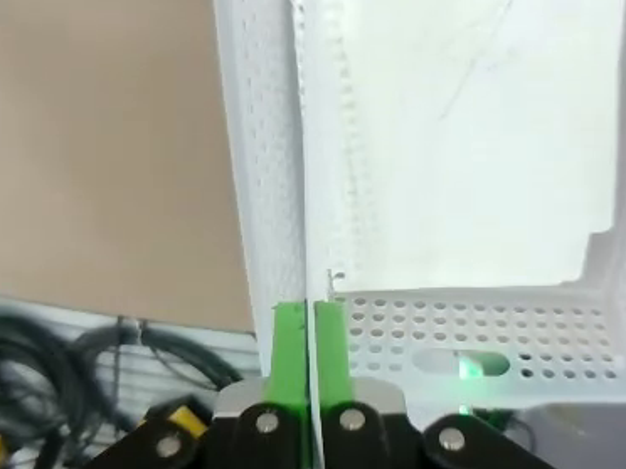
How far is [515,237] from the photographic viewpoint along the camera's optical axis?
1.085ft

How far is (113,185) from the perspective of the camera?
14.16 inches

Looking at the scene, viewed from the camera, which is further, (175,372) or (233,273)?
(175,372)

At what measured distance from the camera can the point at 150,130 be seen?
1.093ft

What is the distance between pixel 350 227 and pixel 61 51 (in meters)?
0.192

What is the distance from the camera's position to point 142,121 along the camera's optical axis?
1.084ft

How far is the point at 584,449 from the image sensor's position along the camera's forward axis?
1.746 m

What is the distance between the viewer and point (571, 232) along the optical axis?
323mm

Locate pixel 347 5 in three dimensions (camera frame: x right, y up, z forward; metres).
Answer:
(0.015, 0.106, 0.271)

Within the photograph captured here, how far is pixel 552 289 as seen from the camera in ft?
1.144

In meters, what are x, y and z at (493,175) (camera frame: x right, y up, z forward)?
(0.095, 0.031, 0.310)

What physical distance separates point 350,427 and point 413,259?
253mm

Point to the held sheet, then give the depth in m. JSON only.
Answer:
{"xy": [317, 74], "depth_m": 0.290}

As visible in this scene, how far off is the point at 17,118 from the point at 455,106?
0.845 ft

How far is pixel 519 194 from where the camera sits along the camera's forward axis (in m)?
0.314

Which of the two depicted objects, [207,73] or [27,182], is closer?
[207,73]

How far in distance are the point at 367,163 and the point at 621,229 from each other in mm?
151

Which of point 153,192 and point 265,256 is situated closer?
point 265,256
